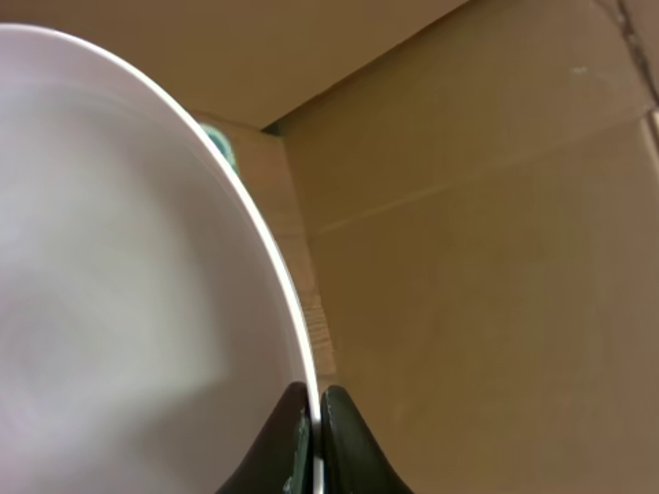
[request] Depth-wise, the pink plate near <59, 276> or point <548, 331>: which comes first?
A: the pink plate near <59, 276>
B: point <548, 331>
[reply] A
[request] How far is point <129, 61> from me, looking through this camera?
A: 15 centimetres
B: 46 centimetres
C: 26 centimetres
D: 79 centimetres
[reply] B
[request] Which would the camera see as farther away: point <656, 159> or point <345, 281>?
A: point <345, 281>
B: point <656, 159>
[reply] A
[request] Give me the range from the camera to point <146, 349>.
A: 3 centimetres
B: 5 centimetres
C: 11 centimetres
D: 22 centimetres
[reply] C
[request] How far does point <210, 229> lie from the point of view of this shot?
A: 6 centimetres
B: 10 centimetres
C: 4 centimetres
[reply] B
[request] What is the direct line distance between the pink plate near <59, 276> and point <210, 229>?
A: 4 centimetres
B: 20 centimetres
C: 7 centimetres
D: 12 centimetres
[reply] A
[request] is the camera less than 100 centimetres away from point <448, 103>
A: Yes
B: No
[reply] A
